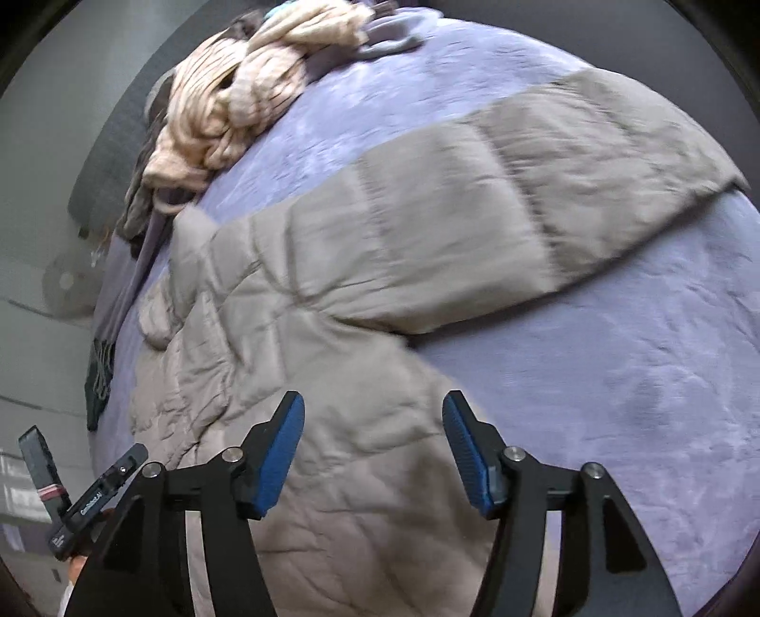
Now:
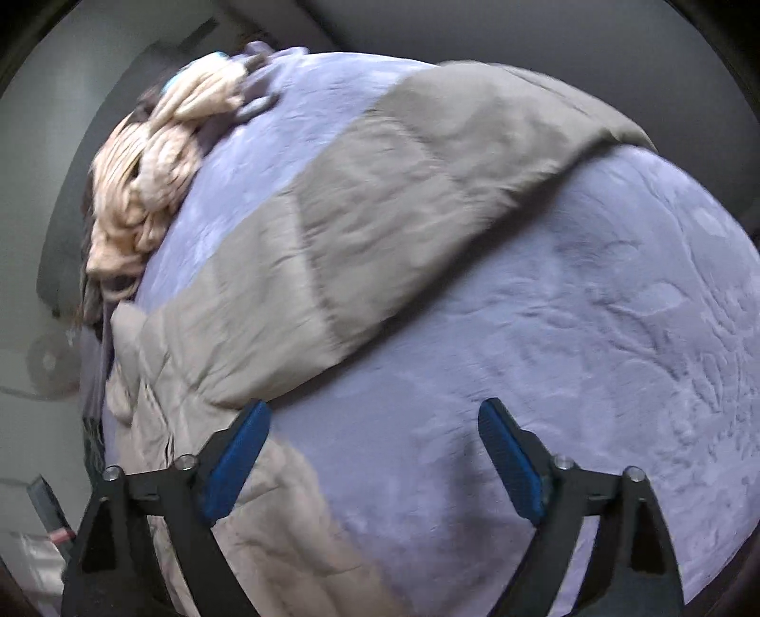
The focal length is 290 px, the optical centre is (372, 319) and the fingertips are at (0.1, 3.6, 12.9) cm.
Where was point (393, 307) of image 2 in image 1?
[620, 249]
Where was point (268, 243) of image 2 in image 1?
[462, 159]
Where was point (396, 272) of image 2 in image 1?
[624, 220]
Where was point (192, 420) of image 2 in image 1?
[295, 343]
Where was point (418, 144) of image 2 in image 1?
[616, 128]
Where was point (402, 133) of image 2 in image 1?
[599, 114]
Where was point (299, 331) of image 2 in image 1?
[518, 248]
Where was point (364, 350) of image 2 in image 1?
[574, 287]
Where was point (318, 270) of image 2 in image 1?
[534, 197]
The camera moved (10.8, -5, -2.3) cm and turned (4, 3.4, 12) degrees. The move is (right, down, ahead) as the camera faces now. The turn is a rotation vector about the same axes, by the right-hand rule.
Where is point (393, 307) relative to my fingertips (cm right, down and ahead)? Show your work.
Same point in image 1: (620, 249)
Lens distortion: too large to triangulate
Depth ~ 16.1 cm
Right of the camera = (x - centre x) * depth / focal length = (393 - 372) * 16.1 / 290 = 1.2 cm
Down from the camera = (y - centre y) * depth / focal length = (307 - 319) * 16.1 / 290 = -0.7 cm
Offset = (right, down, depth) - fingertips = (1.2, -0.7, 16.1) - (0.1, 3.6, 12.9) = (1.1, -4.3, 3.2) cm
Between the fingers? no
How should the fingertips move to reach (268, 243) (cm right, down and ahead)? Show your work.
Same point in image 1: (462, 159)
Lens distortion: too large to triangulate
Depth ~ 21.9 cm
Right of the camera ~ -8.5 cm
Down from the camera ~ -6.2 cm
Offset = (right, down, depth) - fingertips = (-8.5, -6.2, 21.9) - (0.1, 3.6, 12.9) = (-8.6, -9.8, 9.0) cm
Between the fingers? no
